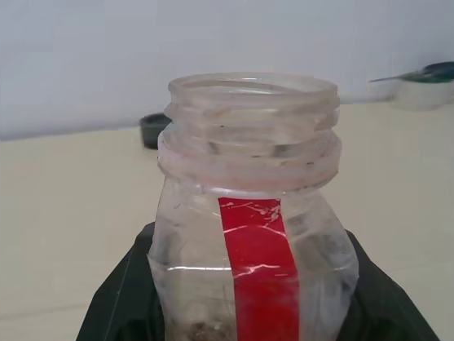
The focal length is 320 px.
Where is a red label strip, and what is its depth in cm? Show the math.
Position in the image: (258, 285)
Opposite edges: (234, 297), (298, 289)
Size in pixels = sqrt((298 - 234)**2 + (297 - 289)**2) = 64 px
Physical size ~ 1.2 cm
Depth = focal length * physical size / size in pixels = 320 * 1.2 / 64 = 6.0 cm
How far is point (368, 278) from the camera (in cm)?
6.8
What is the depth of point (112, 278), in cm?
7.0
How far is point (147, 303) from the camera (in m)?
0.062
